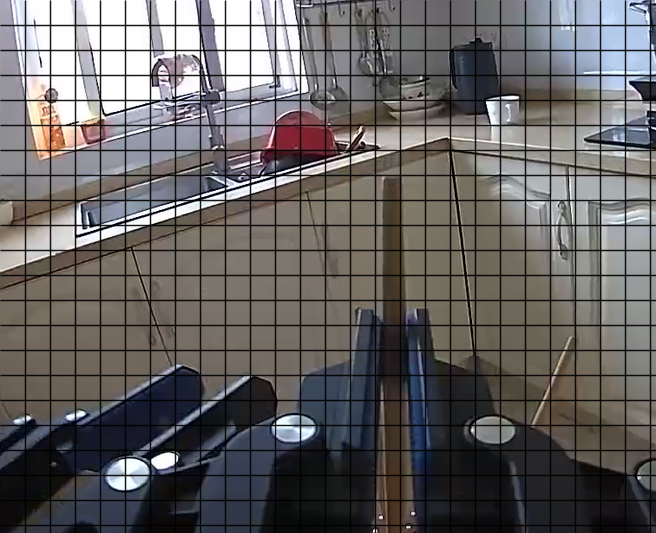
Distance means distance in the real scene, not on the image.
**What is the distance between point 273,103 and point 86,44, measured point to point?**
around 0.74 m

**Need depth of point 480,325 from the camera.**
around 1.59 m

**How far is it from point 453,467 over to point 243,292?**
around 1.21 m

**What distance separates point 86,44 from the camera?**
around 1.56 m

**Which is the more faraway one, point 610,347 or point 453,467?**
point 610,347

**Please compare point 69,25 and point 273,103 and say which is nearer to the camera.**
point 69,25

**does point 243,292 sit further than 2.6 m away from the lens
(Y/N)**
N

